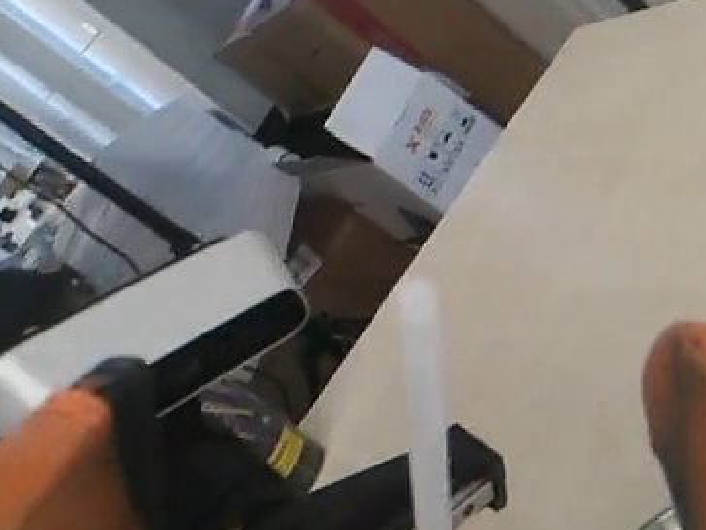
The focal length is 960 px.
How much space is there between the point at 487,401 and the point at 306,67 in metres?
1.780

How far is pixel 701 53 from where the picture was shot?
31.91 inches

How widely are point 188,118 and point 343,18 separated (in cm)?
48.2

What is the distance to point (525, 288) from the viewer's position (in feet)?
2.655

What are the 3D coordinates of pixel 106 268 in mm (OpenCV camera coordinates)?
(-498, 5, 2001)

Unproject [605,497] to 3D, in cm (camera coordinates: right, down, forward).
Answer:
(14.1, 12.9, 55.1)

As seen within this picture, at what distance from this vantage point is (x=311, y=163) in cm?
215.1

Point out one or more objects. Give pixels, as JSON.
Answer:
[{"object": "stick", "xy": [427, 472]}]

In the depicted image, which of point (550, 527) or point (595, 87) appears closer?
point (550, 527)

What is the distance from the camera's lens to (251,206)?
2149mm

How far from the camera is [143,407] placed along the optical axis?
108 millimetres

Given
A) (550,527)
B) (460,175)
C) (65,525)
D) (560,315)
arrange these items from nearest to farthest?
(65,525), (550,527), (560,315), (460,175)

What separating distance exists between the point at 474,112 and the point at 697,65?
3.898 feet

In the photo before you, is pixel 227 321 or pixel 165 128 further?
pixel 165 128

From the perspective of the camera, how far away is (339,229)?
2.315m

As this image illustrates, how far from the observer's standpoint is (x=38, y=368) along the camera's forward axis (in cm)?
21.9

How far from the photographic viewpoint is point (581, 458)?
0.592 m

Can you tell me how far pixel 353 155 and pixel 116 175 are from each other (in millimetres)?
560
